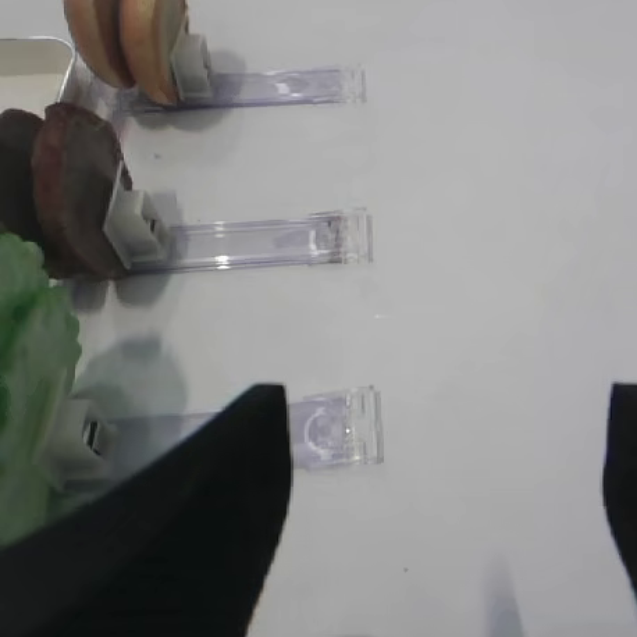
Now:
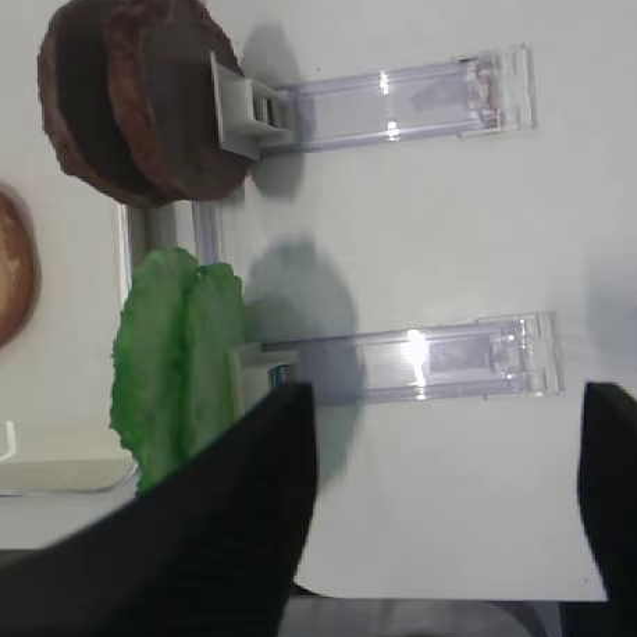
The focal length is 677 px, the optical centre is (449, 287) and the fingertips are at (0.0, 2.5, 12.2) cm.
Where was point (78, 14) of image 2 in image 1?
[11, 121]
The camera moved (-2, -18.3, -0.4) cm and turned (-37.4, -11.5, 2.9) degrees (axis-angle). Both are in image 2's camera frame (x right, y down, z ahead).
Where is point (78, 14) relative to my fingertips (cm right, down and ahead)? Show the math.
Same point in image 1: (11, 121)
Lens distortion: small
Without the rotation = (11, 121) rotated by (37.4, 11.5, -2.9) degrees = (11, -438)
Parallax in y = -438 − 14 = -452 px
Pixels from centre = -438 − 287 = -725 px
Depth = (focal length × move down − pixels from centre × move ahead) ÷ parallax = (677 × (-18.3) − (-725) × (-0.4)) ÷ (-452) = (-12389.1 − 290) ÷ (-452) = -12679.1 ÷ (-452) = 28.1 cm
Right of the camera ≈ -15.2 cm
Down from the camera ≈ -11.2 cm
From the fingertips = (right, down, depth) − fingertips = (-15.2, -11.2, 28.1) − (0.0, 2.5, 12.2) = (-15.2, -13.7, 15.9) cm
Between the fingers? no
